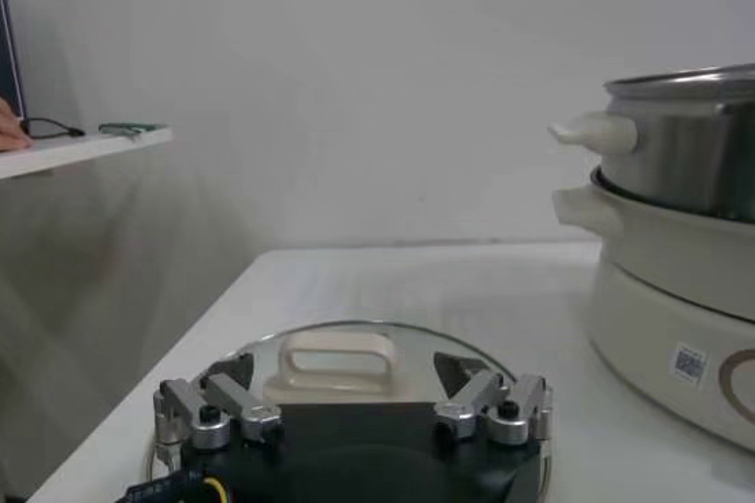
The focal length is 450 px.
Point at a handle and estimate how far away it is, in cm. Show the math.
Location: (322, 343)
Edges: (279, 358), (396, 364)
Span in pixels = sqrt((396 - 279)^2 + (364 - 358)^2) = 117 px
Actual span: about 8.4 cm
Depth = focal length * actual span / span in pixels = 450 * 8.4 / 117 = 32.3 cm
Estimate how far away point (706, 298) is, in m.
0.266
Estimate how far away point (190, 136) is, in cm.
71.0
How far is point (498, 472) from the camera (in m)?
0.135
